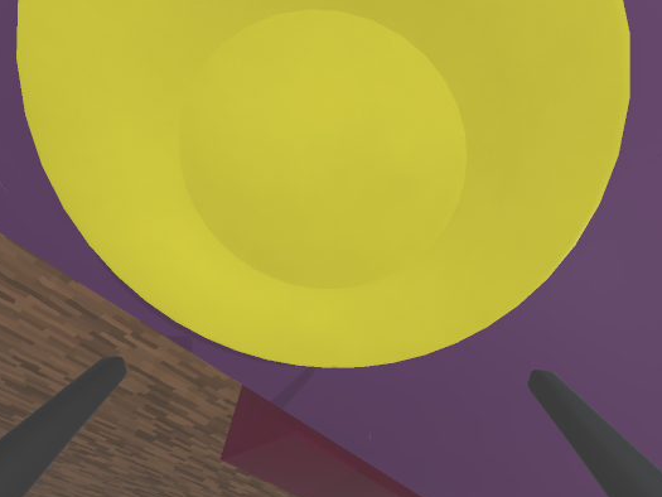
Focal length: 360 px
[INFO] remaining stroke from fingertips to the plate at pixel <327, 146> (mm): 90
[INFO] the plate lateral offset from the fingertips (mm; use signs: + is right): -2
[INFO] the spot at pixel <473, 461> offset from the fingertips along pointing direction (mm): 184
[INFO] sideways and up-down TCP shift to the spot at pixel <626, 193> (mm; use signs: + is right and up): 138, 33
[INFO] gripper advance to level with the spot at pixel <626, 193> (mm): 92
